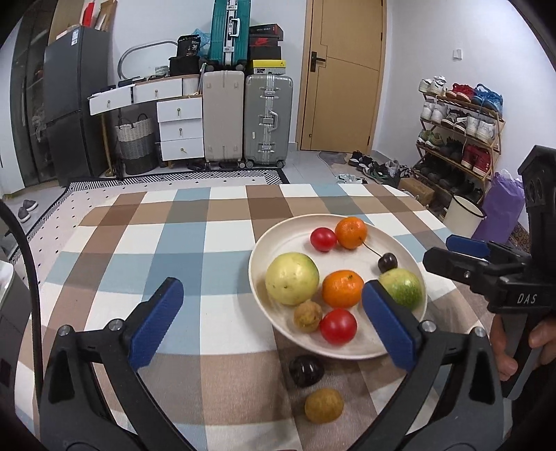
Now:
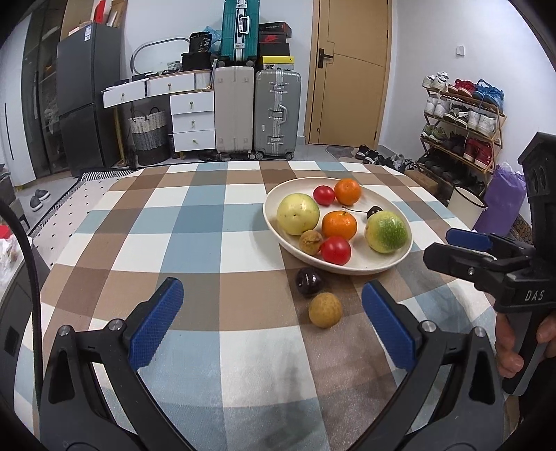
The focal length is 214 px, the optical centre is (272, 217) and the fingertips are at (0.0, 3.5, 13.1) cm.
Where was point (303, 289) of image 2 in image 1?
[298, 380]
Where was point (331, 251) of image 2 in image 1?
[333, 330]
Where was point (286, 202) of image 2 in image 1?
[276, 268]
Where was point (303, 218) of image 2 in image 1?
[296, 290]
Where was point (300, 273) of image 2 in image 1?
[296, 363]
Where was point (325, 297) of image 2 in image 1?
[325, 398]
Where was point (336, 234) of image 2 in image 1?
[338, 305]
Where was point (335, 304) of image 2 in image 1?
[336, 405]
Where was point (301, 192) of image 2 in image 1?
[295, 242]
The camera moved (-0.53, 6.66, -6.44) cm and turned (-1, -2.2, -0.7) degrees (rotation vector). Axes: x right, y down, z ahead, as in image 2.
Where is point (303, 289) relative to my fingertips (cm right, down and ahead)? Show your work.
Same point in image 1: (298, 380)
Lens distortion: too large to triangulate
Depth ≈ 20.9 cm
Right of the camera ≈ 3.2 cm
Down from the camera ≈ 7.3 cm
From the fingertips = (right, down, depth) - fingertips = (3.2, 7.3, 20.9) - (0.0, 3.5, 13.1) = (3.2, 3.8, 7.8) cm
Between the fingers? no
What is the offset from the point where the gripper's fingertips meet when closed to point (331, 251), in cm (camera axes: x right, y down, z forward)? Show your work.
Same point in image 1: (333, 330)
Lens distortion: too large to triangulate
Depth ≈ 23.8 cm
Right of the camera ≈ 6.8 cm
Down from the camera ≈ 3.9 cm
From the fingertips = (right, down, depth) - fingertips = (6.8, 3.9, 23.8) - (0.0, 3.5, 13.1) = (6.8, 0.4, 10.7) cm
Between the fingers? no
